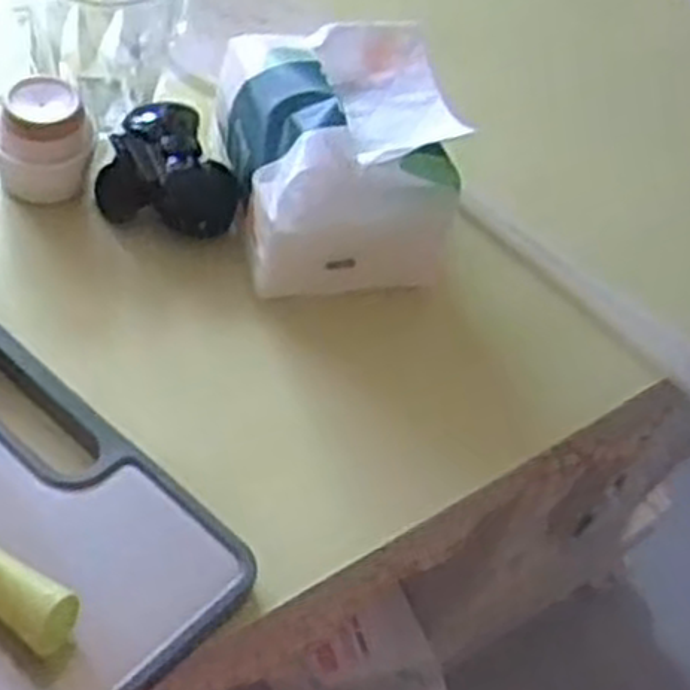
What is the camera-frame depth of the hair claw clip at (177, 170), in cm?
57.2
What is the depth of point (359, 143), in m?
0.52
